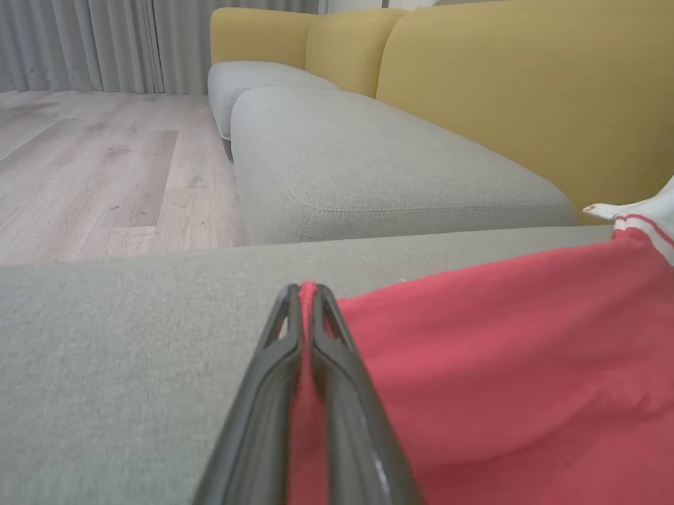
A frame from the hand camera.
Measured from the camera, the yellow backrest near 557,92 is seventy-four centimetres away.
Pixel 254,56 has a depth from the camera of two hundred thirty-eight centimetres.
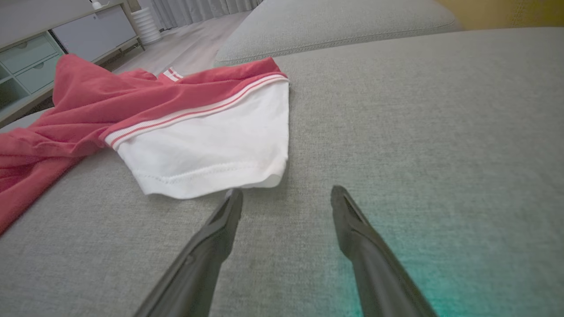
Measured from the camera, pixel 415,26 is forty-three centimetres away.
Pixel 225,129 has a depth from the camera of seventeen centimetres.
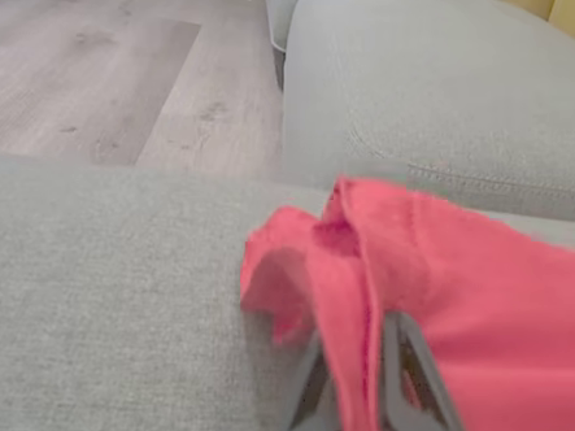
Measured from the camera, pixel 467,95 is sixty-seven centimetres away.
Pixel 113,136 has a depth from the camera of one hundred thirty-four centimetres.
